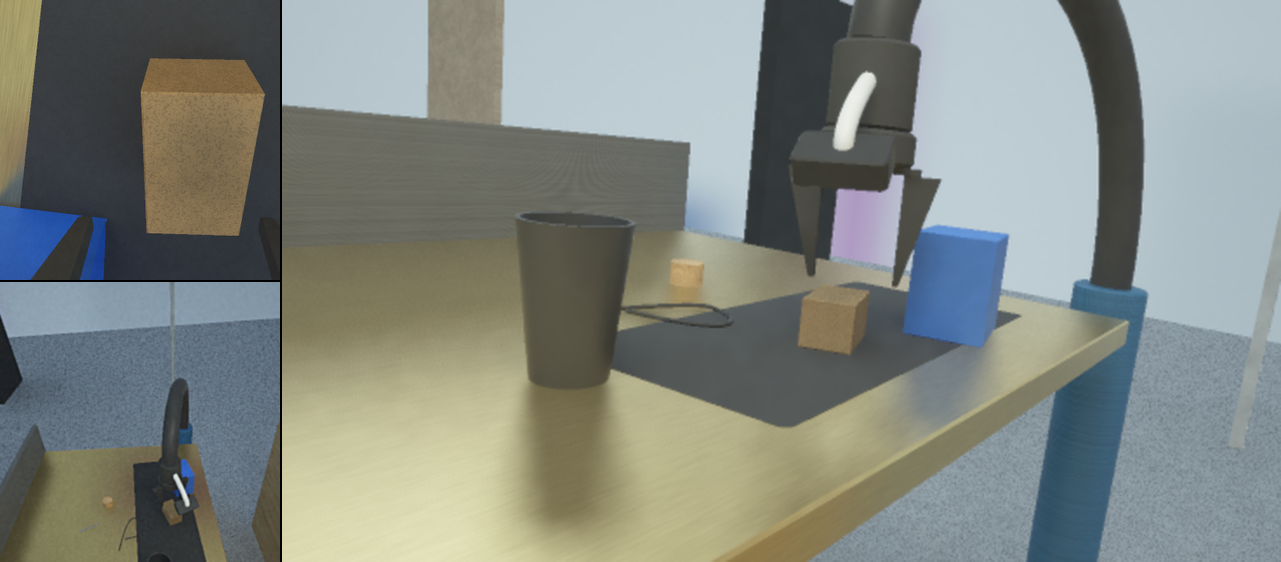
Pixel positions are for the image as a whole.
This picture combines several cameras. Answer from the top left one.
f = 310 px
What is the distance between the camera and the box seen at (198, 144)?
It's about 11 centimetres away.

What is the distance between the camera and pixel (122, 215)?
It's about 19 centimetres away.

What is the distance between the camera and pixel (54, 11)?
It's about 13 centimetres away.

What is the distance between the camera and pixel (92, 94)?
It's about 15 centimetres away.

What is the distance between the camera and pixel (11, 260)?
It's about 17 centimetres away.

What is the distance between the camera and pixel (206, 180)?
It's about 12 centimetres away.

